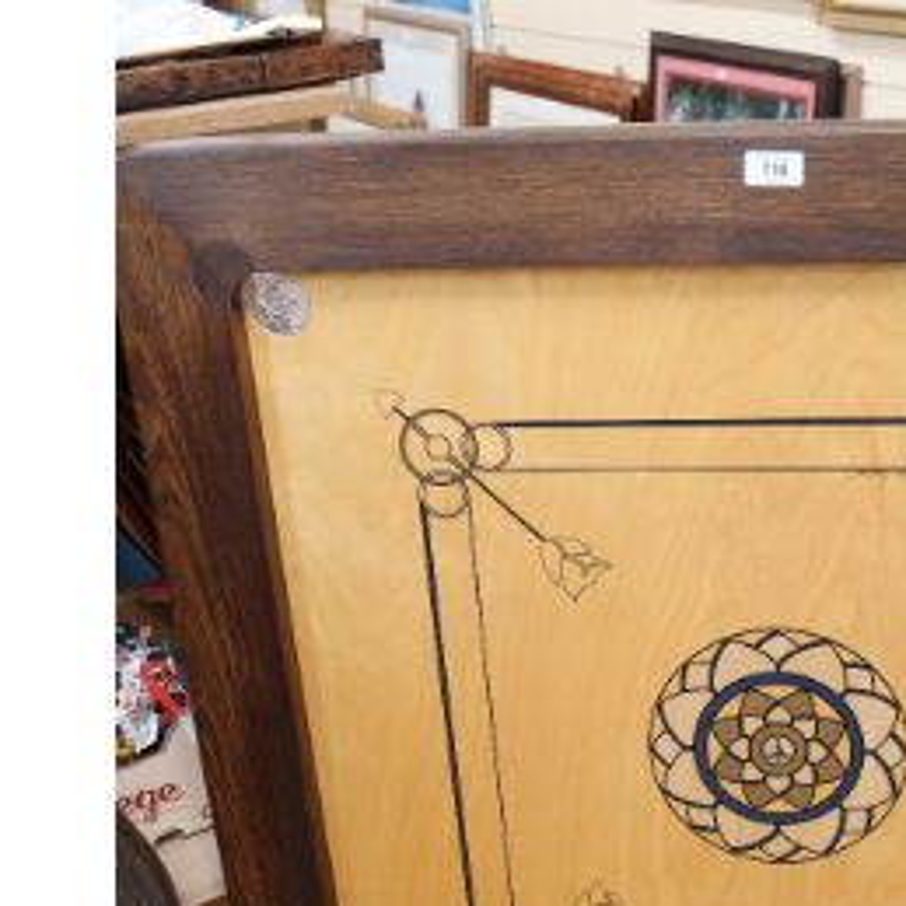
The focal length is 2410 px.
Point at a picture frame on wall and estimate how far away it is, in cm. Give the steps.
Position in the image: (739, 82)
Endpoints: (648, 75), (841, 92)
Size in the image = √((841 - 648)² + (92 - 75)²) = 194 px
Physical size ≈ 22.8 cm
Depth = focal length · physical size / size in the image = 2410 · 22.8 / 194 = 283.2 cm
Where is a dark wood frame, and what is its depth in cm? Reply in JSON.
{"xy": [823, 218], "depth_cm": 162.6}
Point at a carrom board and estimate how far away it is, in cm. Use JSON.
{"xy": [795, 648], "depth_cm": 179.2}
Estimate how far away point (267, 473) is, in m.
1.749
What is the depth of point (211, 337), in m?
1.691
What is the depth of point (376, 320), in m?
1.696
